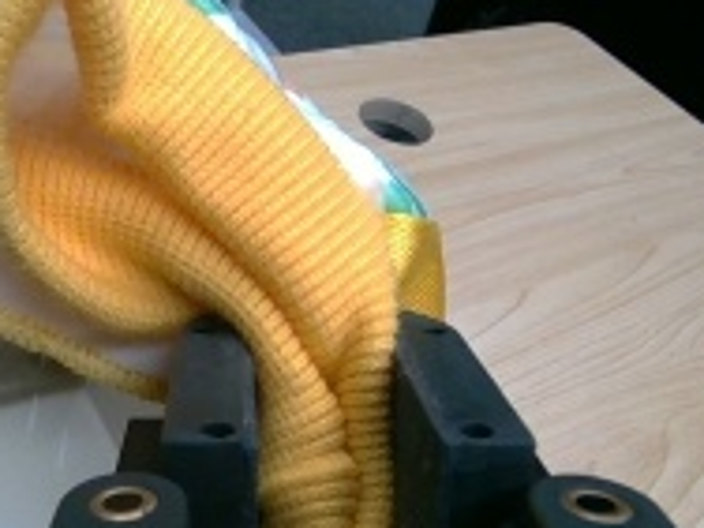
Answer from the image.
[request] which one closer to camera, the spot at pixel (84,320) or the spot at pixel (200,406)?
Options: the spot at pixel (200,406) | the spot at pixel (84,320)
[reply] the spot at pixel (200,406)
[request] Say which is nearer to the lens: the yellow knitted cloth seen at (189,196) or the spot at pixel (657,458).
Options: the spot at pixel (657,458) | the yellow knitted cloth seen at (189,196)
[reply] the yellow knitted cloth seen at (189,196)
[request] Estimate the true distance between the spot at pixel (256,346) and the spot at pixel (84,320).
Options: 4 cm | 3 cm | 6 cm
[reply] 3 cm
